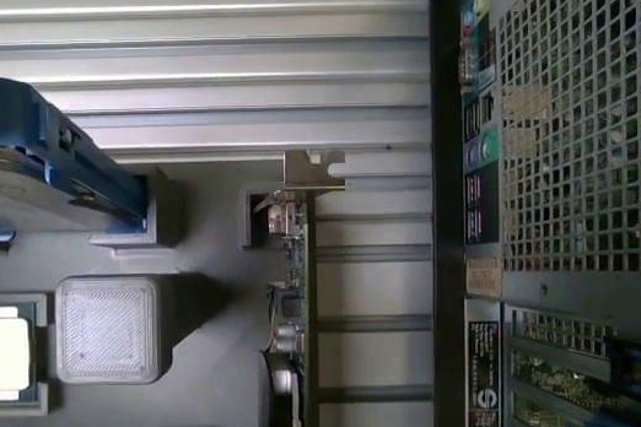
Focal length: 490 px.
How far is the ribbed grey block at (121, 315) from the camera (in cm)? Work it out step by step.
True size ≈ 2.9 cm
Edge pixels: (121, 275), (121, 384)
Apparent size = 384 − 275 = 109 px
Depth = focal length × true size / apparent size = 490 × 2.9 / 109 = 13.0 cm
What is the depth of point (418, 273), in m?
0.271
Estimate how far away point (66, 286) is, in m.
0.127
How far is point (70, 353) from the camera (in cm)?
12.6
